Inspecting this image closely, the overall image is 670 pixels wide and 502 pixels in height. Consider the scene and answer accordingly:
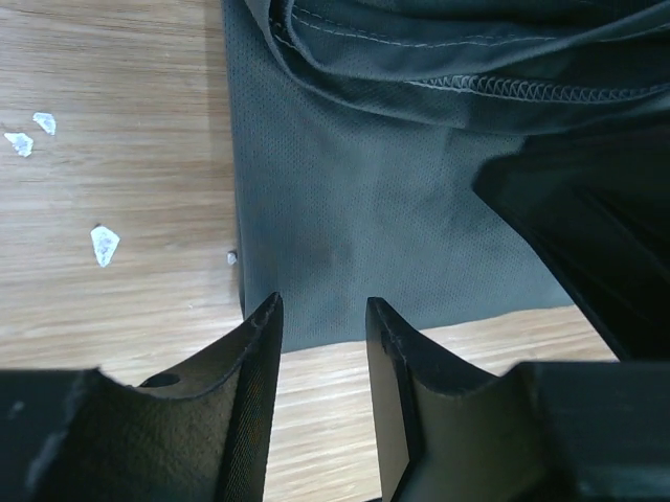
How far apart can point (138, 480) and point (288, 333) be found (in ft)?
0.436

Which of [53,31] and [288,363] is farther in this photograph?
[288,363]

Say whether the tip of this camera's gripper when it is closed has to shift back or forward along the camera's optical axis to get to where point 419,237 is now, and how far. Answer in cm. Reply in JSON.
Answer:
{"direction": "forward", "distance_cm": 1.9}

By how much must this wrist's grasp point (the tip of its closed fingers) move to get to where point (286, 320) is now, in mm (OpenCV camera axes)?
(-17, 10, 23)

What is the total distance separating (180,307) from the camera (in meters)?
0.173

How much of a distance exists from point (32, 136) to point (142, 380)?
0.361ft

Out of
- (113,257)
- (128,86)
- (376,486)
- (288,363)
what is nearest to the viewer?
(128,86)

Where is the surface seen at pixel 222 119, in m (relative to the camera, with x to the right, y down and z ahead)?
(-0.040, -0.047, 0.143)

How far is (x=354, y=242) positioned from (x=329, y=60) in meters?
0.072

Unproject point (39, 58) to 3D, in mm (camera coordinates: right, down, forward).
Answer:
(-87, -57, 119)

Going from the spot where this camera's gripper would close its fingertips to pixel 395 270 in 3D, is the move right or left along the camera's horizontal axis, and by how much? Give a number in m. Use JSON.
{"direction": "right", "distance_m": 0.028}

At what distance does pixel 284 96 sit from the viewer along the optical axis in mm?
134

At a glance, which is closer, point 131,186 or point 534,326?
point 131,186

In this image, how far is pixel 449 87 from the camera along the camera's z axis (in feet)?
0.443

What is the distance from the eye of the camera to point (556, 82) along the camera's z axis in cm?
13.9

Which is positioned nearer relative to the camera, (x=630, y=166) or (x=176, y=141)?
(x=630, y=166)

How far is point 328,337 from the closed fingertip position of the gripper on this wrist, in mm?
37

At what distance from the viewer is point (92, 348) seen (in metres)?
0.169

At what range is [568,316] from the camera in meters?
0.265

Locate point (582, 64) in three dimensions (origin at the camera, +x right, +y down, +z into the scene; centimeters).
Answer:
(8.4, -6.5, 13.9)

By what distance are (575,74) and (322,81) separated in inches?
3.43

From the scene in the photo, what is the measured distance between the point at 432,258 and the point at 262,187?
7.6 centimetres

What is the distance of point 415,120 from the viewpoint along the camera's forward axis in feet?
0.463

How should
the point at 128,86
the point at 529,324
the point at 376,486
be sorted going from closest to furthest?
the point at 128,86, the point at 529,324, the point at 376,486

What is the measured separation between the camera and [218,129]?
0.144 metres

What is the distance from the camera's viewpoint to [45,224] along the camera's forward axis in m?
0.140

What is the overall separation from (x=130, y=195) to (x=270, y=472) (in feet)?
0.610
